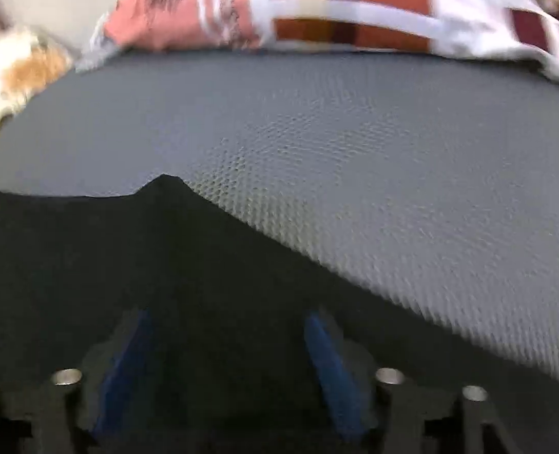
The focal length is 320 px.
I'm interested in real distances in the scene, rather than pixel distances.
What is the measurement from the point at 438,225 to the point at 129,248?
0.629 ft

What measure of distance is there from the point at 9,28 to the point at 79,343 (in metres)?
1.15

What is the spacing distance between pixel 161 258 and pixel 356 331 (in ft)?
0.38

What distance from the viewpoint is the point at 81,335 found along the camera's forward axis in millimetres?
146

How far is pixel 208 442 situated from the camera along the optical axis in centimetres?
11.3

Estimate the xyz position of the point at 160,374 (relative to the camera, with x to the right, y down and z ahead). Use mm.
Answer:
(-55, 72, 134)

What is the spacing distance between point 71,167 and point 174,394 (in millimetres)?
277

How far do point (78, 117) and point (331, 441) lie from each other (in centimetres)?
45.9

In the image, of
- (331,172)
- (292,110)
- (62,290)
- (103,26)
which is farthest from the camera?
(103,26)

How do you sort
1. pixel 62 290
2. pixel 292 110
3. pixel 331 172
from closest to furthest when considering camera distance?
pixel 62 290 → pixel 331 172 → pixel 292 110

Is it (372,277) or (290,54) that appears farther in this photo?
(290,54)

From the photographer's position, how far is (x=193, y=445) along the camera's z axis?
0.11 m

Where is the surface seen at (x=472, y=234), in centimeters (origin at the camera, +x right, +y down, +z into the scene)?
(11.8, 0.4, 16.6)

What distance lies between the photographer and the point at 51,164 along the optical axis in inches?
11.88

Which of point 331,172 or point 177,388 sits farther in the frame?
point 331,172

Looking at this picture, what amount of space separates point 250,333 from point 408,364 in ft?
0.26

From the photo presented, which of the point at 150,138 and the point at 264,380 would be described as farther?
the point at 150,138

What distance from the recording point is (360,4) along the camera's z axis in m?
0.25

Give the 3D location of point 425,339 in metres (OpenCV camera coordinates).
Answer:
(0.074, 0.055, 0.139)

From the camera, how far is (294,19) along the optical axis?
279 millimetres

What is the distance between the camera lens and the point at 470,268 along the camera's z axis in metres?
0.15

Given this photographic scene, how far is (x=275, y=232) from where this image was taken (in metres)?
0.19

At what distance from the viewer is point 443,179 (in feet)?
0.62
